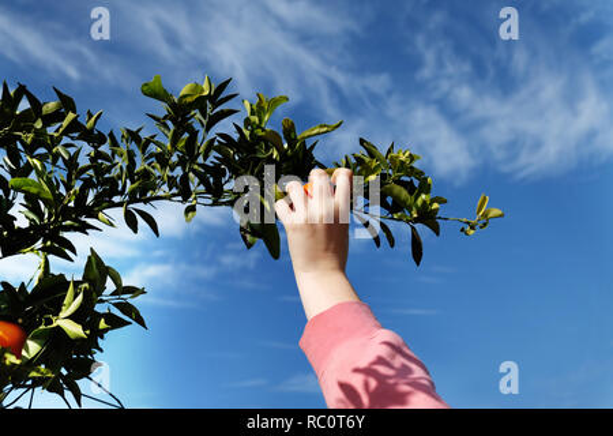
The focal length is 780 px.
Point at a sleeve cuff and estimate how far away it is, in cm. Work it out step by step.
Position in the image: (335, 331)
Edges: (304, 352), (369, 308)
Size in pixels = sqrt((369 - 304)**2 + (352 - 308)**2) = 78 px
Actual size ~ 7.0 cm
Depth = focal length * actual size / size in pixels = 780 * 7.0 / 78 = 70.0 cm
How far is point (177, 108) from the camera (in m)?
0.99
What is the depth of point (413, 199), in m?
1.02
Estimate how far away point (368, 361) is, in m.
0.65
